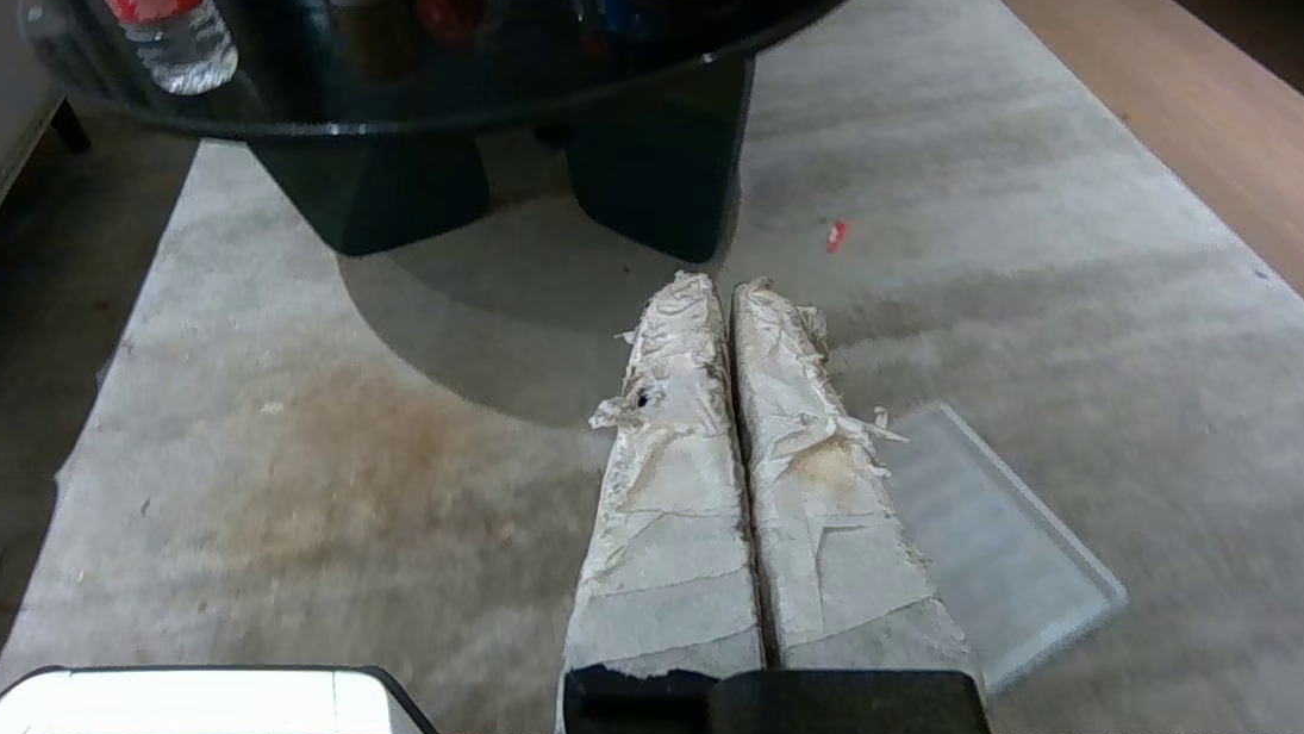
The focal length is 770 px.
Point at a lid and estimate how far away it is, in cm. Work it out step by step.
Pixel: (1002, 539)
Endpoints: (904, 415), (1062, 649)
Apparent size = √((1062 − 904)² + (649 − 415)²) = 282 px
Real size ≈ 27.8 cm
Distance from the camera = focal length × real size / apparent size = 770 × 27.8 / 282 = 75.9 cm
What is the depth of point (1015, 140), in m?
1.20
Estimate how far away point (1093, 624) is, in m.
0.71
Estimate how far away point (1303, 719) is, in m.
0.65
